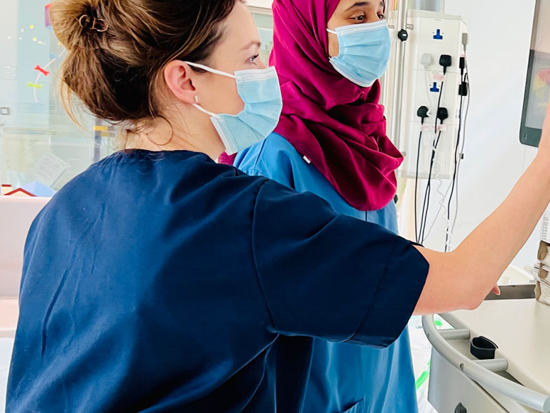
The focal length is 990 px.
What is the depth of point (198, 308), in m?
1.344
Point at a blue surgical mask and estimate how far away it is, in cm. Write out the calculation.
Position in the image: (253, 111)
Opposite edges: (231, 153), (265, 67)
Size in the image = √((265 - 231)² + (153 - 67)²) = 92 px
Real size ≈ 14.6 cm
Depth = focal length · real size / size in the image = 990 · 14.6 / 92 = 157.1 cm
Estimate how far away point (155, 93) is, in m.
1.461
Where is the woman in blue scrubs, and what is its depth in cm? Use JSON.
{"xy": [355, 187], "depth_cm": 190.9}
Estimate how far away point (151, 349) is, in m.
1.340
